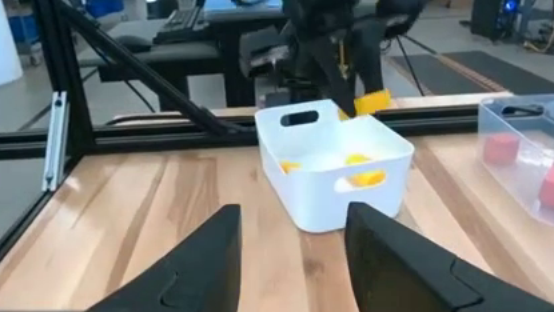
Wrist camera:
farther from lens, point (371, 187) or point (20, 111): Point (20, 111)
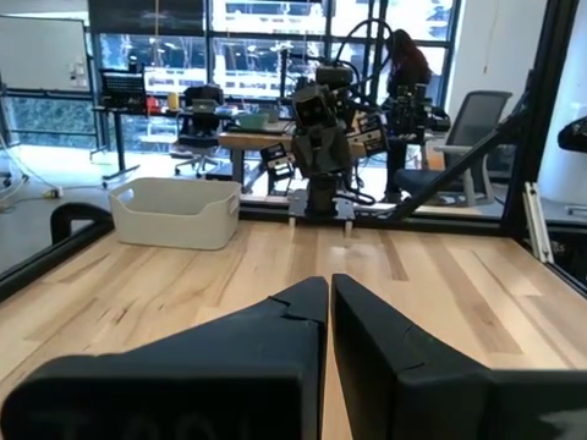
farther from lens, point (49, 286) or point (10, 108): Point (10, 108)
